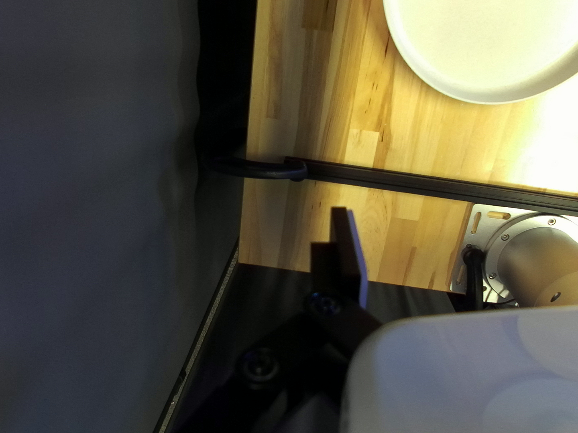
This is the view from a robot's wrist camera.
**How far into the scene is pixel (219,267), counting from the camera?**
The estimated depth of pixel (219,267) from the camera is 837 millimeters.

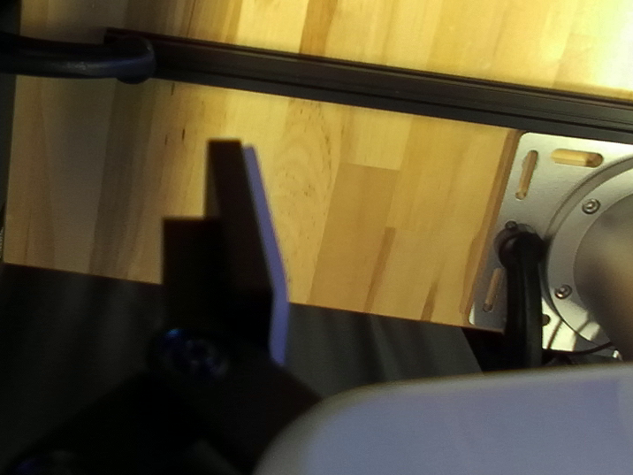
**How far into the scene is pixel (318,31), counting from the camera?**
The estimated depth of pixel (318,31) from the camera is 512 millimeters.

